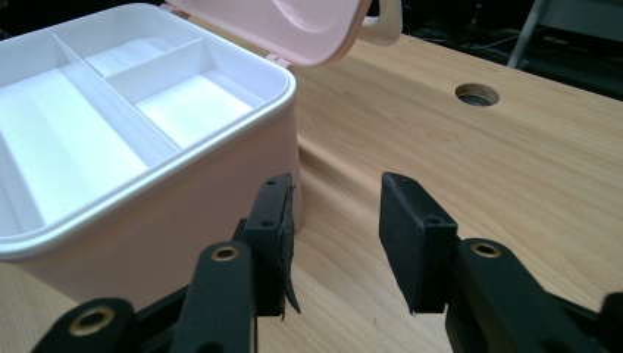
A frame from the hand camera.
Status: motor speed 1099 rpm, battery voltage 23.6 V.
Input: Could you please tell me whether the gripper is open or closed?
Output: It is open.
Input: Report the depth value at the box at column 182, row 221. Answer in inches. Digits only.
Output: 6.4
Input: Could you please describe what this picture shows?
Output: A black two-fingered gripper is held over a light wood-grain table, beside a pale pink box with an open lid and a white, divided interior.
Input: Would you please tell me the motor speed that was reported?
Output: 1099 rpm
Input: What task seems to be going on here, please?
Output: The gripper seems to be working near an open, empty compartment box, perhaps to close it or put something in it.
